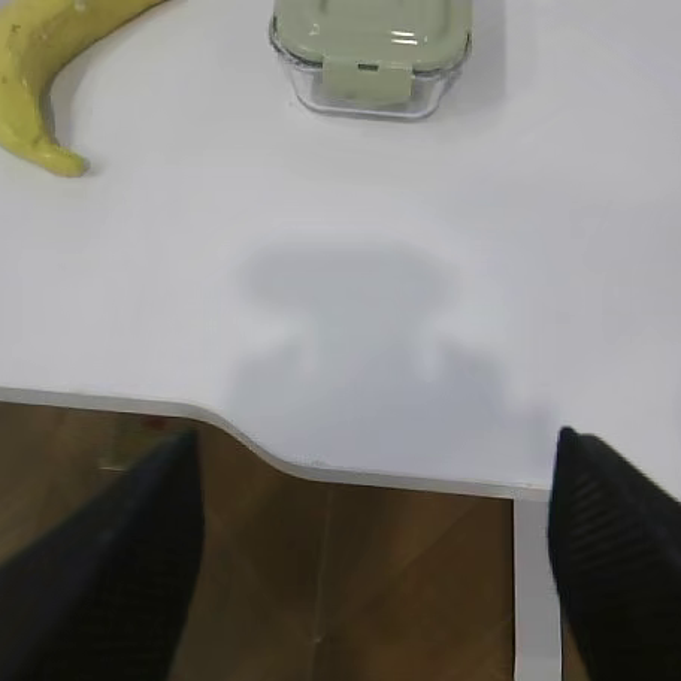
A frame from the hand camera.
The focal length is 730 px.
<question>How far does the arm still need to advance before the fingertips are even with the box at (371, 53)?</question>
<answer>~293 millimetres.</answer>
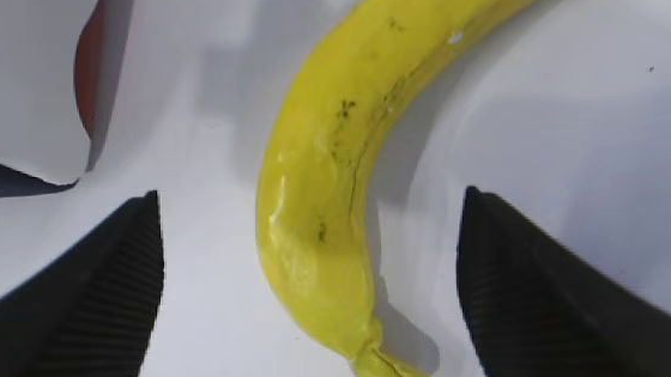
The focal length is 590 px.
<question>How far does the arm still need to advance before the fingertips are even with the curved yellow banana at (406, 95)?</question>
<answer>~63 millimetres.</answer>
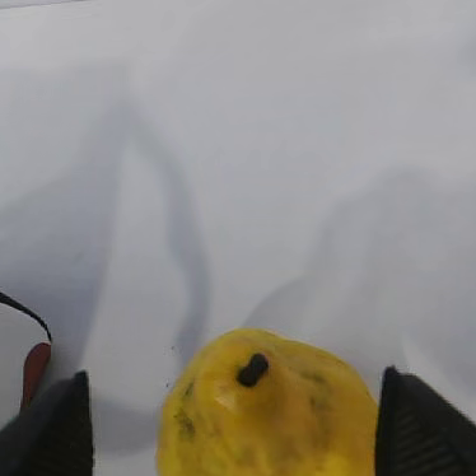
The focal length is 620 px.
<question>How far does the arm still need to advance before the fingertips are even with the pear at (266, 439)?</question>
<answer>~28 millimetres.</answer>
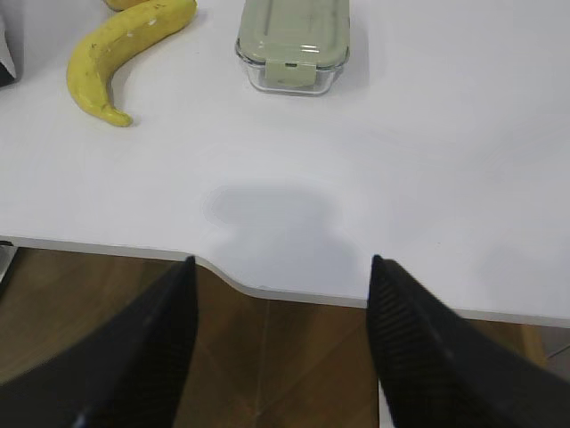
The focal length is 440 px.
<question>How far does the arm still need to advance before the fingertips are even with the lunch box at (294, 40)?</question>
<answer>~322 millimetres.</answer>
